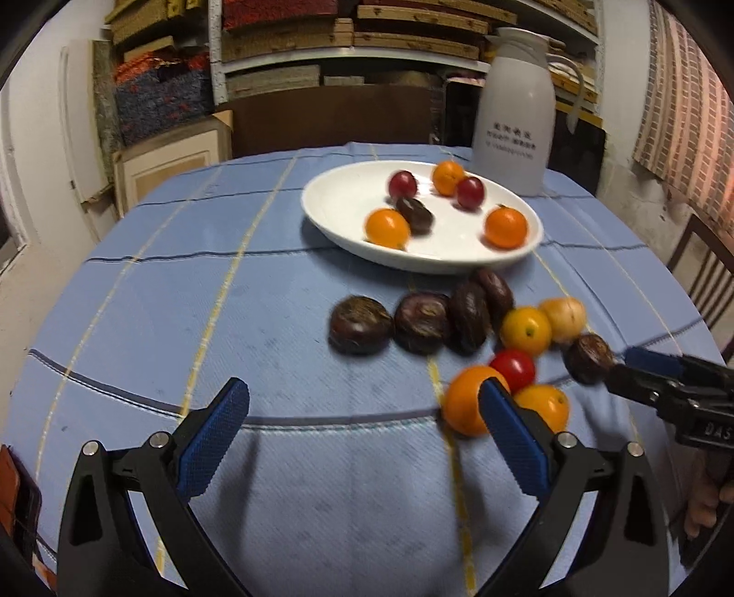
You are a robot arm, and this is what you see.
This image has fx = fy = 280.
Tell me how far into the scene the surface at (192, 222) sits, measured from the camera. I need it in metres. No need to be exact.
0.32 m.
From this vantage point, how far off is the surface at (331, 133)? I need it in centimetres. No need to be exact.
99 cm.
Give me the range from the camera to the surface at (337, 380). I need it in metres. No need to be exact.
0.16 m.
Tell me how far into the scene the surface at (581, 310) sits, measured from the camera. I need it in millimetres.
156 mm.
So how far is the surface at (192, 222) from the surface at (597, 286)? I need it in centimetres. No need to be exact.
50 cm.
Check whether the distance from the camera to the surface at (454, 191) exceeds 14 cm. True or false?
True.
